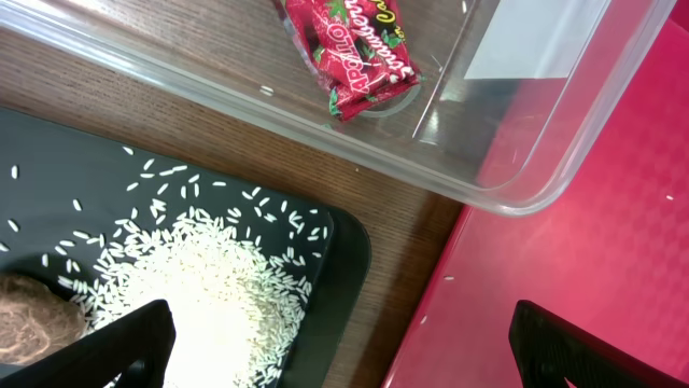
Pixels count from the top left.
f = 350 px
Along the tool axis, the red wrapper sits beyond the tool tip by 9.4 cm.
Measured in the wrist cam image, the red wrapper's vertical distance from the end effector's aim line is 6.9 cm up.
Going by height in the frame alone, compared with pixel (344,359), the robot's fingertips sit higher.
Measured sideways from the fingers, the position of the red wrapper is 0.2 cm to the right.
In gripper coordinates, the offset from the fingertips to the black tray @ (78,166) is 12.6 cm to the left, 1.2 cm up and 8.2 cm forward.
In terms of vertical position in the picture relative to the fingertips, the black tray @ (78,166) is further up.
